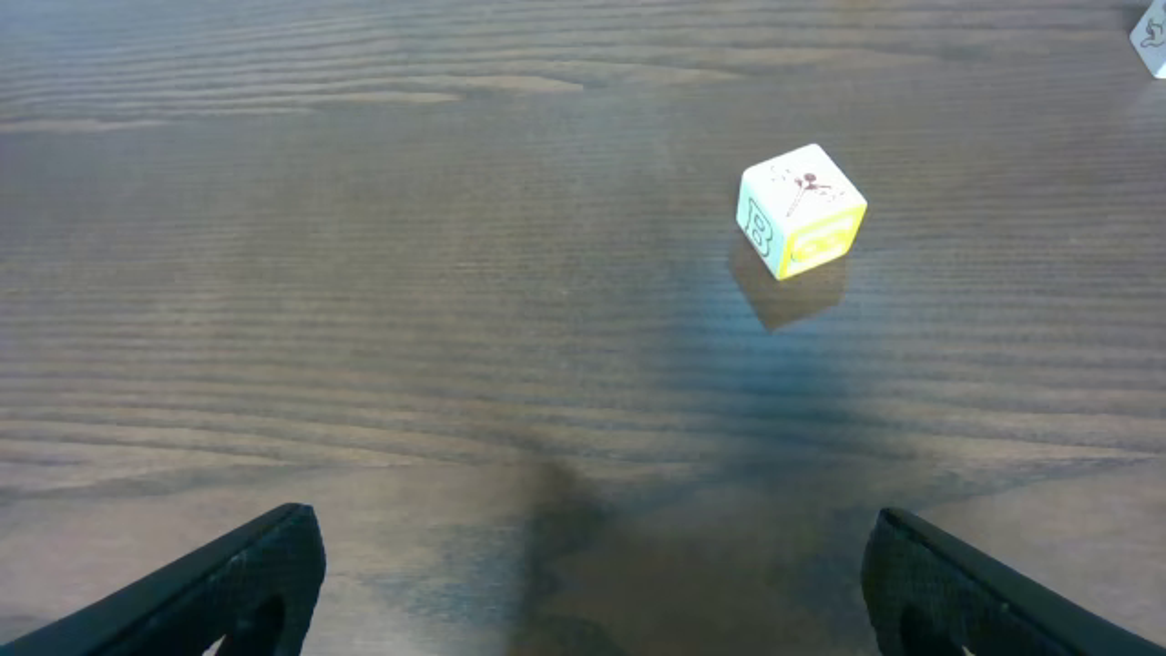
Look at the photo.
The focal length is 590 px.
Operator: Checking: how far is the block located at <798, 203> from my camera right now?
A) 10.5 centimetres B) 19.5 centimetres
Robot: B) 19.5 centimetres
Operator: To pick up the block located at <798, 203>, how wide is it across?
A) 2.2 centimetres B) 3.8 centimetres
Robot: B) 3.8 centimetres
